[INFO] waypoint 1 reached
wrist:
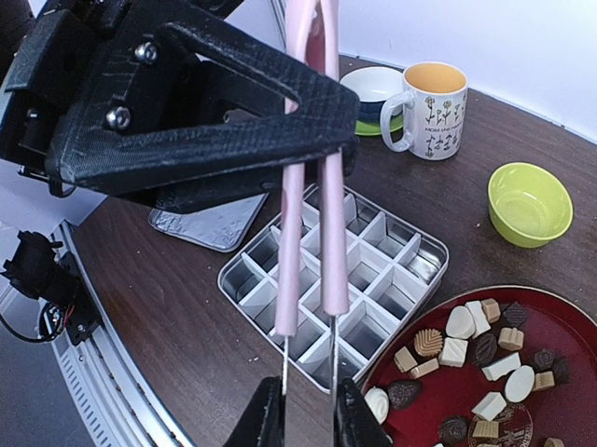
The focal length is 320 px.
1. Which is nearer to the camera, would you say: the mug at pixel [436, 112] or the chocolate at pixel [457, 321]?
In the depth comparison of the mug at pixel [436, 112] and the chocolate at pixel [457, 321], the closer one is the chocolate.
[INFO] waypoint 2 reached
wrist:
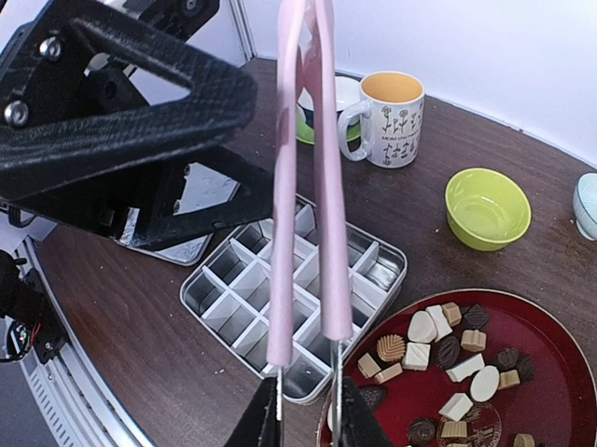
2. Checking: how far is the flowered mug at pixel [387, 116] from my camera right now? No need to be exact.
The distance between the lens and the flowered mug at pixel [387, 116] is 37 cm.
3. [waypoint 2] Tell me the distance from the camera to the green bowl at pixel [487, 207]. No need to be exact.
The photo places the green bowl at pixel [487, 207] at a depth of 37 cm.
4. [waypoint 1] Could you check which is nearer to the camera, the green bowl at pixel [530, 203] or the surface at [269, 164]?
Between the surface at [269, 164] and the green bowl at pixel [530, 203], the nearer to the camera turns out to be the surface at [269, 164].
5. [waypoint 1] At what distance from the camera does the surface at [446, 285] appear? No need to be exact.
The distance between the lens and the surface at [446, 285] is 32 cm.
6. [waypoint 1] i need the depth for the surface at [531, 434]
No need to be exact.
Seen from the camera, the surface at [531, 434] lies at a depth of 20 cm.
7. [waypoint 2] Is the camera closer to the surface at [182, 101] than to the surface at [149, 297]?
Yes
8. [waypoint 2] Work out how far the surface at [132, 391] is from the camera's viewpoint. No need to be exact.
The distance from the camera to the surface at [132, 391] is 31 cm.
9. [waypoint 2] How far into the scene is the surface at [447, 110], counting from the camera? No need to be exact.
Seen from the camera, the surface at [447, 110] lies at a depth of 52 cm.
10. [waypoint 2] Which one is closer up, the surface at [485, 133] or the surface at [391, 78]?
From the camera's viewpoint, the closer of the surface at [485, 133] and the surface at [391, 78] is the surface at [391, 78].
